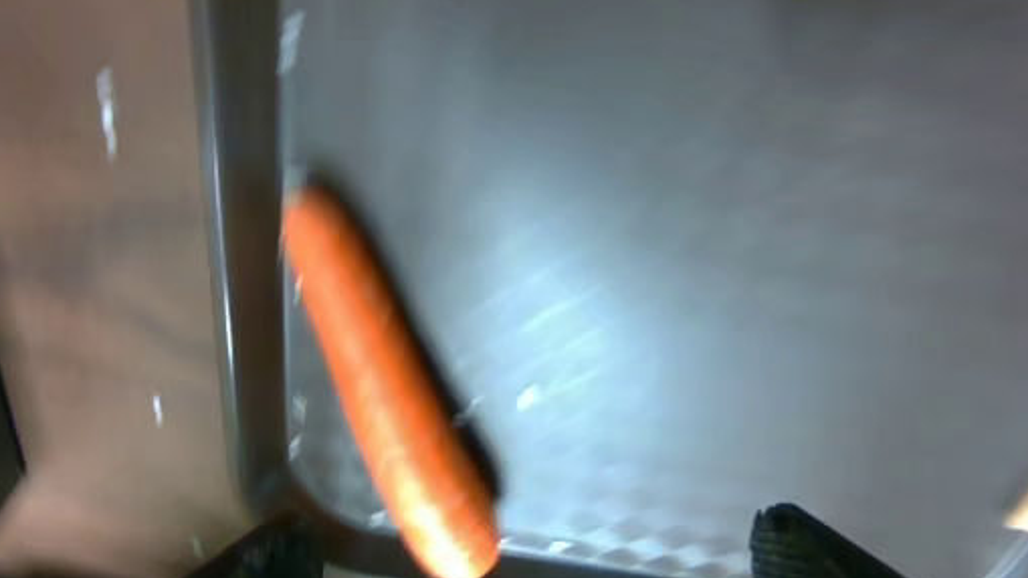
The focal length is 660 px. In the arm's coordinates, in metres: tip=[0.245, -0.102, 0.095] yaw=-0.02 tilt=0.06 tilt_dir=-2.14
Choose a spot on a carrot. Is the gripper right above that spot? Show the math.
Carrot: at (423, 469)
Where the gripper would land: (548, 249)
Offset right in the image ~ -0.039 m
Offset up in the image ~ -0.073 m
Image right, in the arm's axes = (cos(yaw), sin(yaw)) = (cos(-0.02), sin(-0.02)) = (1.000, -0.020)
Image up, in the arm's axes = (-sin(yaw), cos(yaw)) = (0.020, 1.000)
Move = offset right * image right + offset up * image up = -0.039 * (1.000, -0.020) + (-0.073) * (0.020, 1.000) = (-0.040, -0.072) m
Target = tip + move = (0.245, -0.102) + (-0.040, -0.072) = (0.205, -0.174) m
Length of the move = sqrt((-0.040)**2 + (-0.072)**2) = 0.082 m
Lined up (within 0.02 m)? 0.082 >= 0.02, so no
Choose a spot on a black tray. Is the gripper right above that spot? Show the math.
Black tray: at (746, 176)
Where the gripper would land: (548, 249)
Offset right in the image ~ 0.052 m
Offset up in the image ~ 0.023 m
Image right, in the arm's axes = (cos(yaw), sin(yaw)) = (cos(-0.02), sin(-0.02)) = (1.000, -0.020)
Image up, in the arm's axes = (-sin(yaw), cos(yaw)) = (0.020, 1.000)
Move = offset right * image right + offset up * image up = 0.052 * (1.000, -0.020) + 0.023 * (0.020, 1.000) = (0.052, 0.022) m
Target = tip + move = (0.245, -0.102) + (0.052, 0.022) = (0.297, -0.080) m
Length of the move = sqrt(0.052**2 + 0.022**2) = 0.056 m
Lined up (within 0.02 m)? 0.056 >= 0.02, so no
